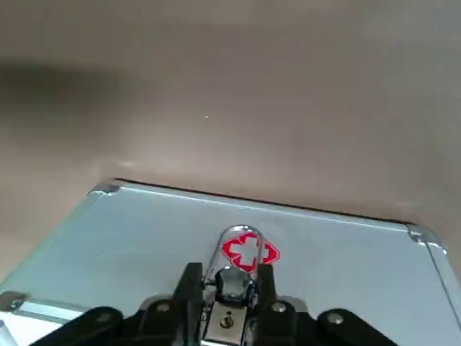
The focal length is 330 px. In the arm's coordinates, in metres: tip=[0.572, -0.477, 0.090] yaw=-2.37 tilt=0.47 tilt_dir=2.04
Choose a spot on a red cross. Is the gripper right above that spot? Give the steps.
Red cross: at (249, 252)
Where the gripper would land: (231, 281)
Gap right in the image: about 0.003 m
Gap up in the image: about -0.013 m, after correcting for the viewing angle (in raw pixels, the point is above the landing spot)
Image right, in the arm's axes = (cos(yaw), sin(yaw)) = (cos(-2.37), sin(-2.37)) = (-0.717, -0.697)
Image up, in the arm's axes = (-sin(yaw), cos(yaw)) = (0.697, -0.717)
Move = gap right * image right + gap up * image up = 0.003 * (-0.717, -0.697) + (-0.013) * (0.697, -0.717) = (-0.011, 0.007) m
Goal = tip + move = (0.572, -0.477) + (-0.011, 0.007) = (0.561, -0.470) m
Distance to move = sqrt((-0.011)^2 + 0.007^2) = 0.013 m
Lined up (within 0.02 m)? 0.013 < 0.02, so yes
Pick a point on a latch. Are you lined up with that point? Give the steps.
Latch: at (231, 292)
Where the gripper would land: (231, 281)
Gap right in the image: about 0.001 m
Gap up in the image: about 0.001 m
Image right, in the arm's axes = (cos(yaw), sin(yaw)) = (cos(-2.37), sin(-2.37)) = (-0.717, -0.697)
Image up, in the arm's axes = (-sin(yaw), cos(yaw)) = (0.697, -0.717)
Move = gap right * image right + gap up * image up = 0.001 * (-0.717, -0.697) + 0.001 * (0.697, -0.717) = (0.000, -0.001) m
Goal = tip + move = (0.572, -0.477) + (0.000, -0.001) = (0.572, -0.478) m
Distance to move = sqrt(0.000^2 + (-0.001)^2) = 0.001 m
Lined up (within 0.02 m)? 0.001 < 0.02, so yes
